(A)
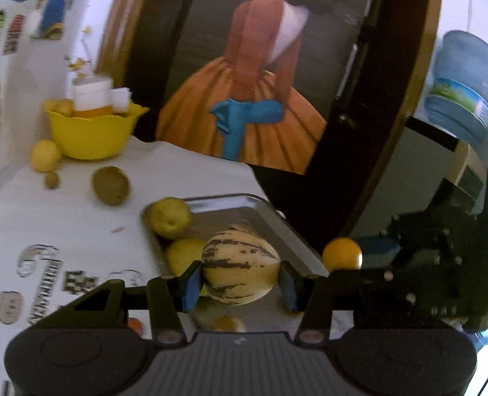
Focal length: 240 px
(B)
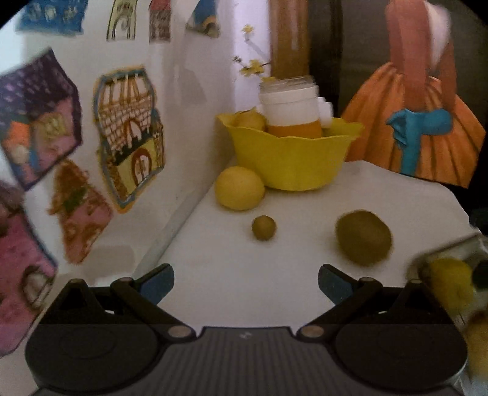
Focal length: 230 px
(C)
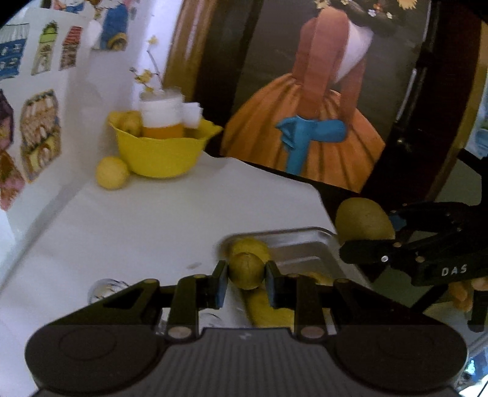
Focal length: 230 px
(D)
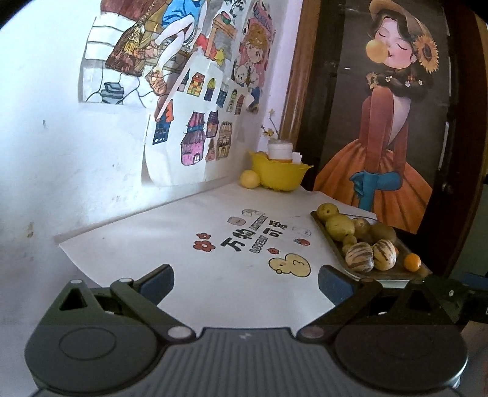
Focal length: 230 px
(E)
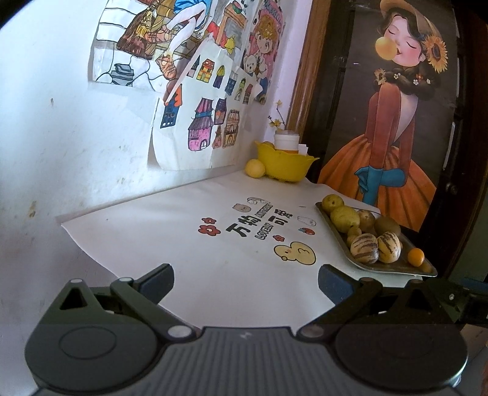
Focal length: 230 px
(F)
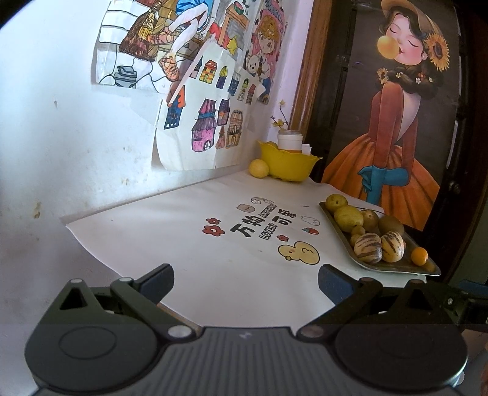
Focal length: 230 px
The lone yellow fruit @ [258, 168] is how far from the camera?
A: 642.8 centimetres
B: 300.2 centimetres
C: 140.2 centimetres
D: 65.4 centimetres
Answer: D: 65.4 centimetres
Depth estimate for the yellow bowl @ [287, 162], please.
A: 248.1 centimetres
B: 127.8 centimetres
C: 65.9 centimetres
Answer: C: 65.9 centimetres
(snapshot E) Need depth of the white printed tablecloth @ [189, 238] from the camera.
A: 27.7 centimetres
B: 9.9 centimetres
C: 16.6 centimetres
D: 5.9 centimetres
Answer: A: 27.7 centimetres
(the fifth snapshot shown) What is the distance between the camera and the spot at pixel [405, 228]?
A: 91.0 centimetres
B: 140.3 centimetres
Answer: A: 91.0 centimetres
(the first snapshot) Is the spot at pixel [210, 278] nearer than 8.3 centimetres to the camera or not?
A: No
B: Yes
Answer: A: No
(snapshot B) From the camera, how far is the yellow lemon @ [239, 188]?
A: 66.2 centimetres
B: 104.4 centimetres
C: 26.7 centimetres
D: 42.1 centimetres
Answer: C: 26.7 centimetres
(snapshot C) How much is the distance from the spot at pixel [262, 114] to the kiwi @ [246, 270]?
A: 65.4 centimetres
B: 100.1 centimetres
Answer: A: 65.4 centimetres
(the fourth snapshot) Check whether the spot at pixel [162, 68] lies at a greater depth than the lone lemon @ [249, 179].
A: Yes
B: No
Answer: B: No
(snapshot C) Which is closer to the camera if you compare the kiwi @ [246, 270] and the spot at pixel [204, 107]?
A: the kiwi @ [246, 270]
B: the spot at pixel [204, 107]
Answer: A: the kiwi @ [246, 270]
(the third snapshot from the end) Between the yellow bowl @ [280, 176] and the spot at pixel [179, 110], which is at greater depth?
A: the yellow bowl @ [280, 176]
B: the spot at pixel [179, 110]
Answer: A: the yellow bowl @ [280, 176]
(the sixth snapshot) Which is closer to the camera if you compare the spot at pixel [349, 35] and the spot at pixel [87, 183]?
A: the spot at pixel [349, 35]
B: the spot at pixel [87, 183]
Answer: B: the spot at pixel [87, 183]
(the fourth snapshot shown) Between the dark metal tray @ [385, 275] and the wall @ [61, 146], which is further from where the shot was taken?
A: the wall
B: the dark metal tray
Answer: B: the dark metal tray
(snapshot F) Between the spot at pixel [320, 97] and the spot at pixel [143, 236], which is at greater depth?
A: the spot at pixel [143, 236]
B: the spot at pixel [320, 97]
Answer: B: the spot at pixel [320, 97]
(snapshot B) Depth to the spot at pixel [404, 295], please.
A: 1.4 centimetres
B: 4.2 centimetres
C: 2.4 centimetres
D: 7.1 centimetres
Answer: D: 7.1 centimetres
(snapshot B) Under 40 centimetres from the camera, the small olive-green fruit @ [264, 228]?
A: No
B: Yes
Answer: B: Yes
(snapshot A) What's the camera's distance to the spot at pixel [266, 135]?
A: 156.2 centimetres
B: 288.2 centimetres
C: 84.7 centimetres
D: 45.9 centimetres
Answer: C: 84.7 centimetres
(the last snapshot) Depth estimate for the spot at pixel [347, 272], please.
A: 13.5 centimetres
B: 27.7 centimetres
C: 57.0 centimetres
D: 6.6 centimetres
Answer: B: 27.7 centimetres
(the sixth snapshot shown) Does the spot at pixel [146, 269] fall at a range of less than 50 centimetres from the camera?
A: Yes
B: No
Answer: A: Yes
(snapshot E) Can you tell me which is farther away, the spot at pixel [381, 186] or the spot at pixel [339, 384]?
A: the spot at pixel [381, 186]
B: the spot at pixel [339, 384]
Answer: A: the spot at pixel [381, 186]
